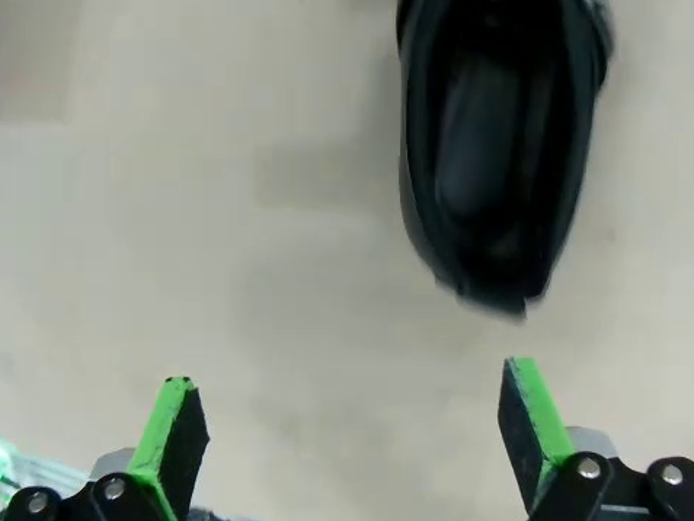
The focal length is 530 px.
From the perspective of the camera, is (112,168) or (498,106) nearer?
(498,106)

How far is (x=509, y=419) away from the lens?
0.12 metres

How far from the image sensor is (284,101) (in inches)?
9.98

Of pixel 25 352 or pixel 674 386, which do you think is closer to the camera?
pixel 674 386

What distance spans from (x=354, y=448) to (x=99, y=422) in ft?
0.69

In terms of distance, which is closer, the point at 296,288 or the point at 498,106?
the point at 498,106

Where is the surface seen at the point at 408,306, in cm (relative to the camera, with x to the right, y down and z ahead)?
(3.4, 2.6, 29.4)

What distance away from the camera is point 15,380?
38.5 cm

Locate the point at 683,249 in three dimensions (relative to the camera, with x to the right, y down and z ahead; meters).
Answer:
(0.187, -0.006, 0.252)

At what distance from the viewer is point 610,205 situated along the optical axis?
0.820 feet

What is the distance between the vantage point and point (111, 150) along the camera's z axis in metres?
0.28

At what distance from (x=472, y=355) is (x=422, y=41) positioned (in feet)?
0.67

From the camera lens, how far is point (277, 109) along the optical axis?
0.26 meters

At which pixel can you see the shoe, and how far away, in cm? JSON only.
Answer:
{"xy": [502, 147], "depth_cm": 15.9}

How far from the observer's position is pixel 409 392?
1.051 feet

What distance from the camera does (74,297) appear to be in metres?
0.33

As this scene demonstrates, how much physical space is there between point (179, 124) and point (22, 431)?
1.168ft

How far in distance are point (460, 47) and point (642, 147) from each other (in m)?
0.14
